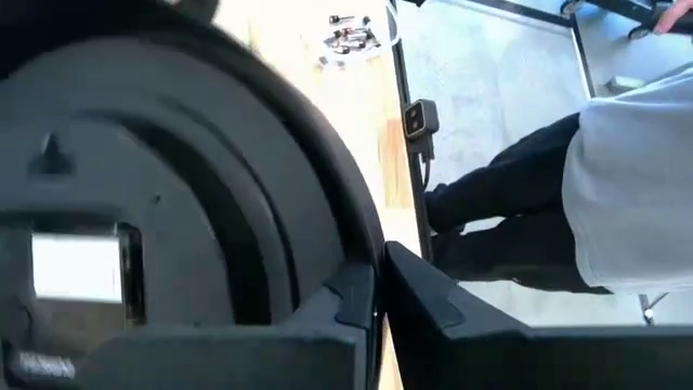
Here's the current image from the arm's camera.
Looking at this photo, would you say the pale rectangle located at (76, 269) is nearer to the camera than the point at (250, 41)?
Yes.

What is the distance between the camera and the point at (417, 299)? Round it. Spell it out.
Seven centimetres.

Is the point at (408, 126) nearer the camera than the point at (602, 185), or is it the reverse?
The point at (408, 126).

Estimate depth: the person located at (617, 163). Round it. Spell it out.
Sixty-four centimetres.

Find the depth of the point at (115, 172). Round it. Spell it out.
Eleven centimetres.

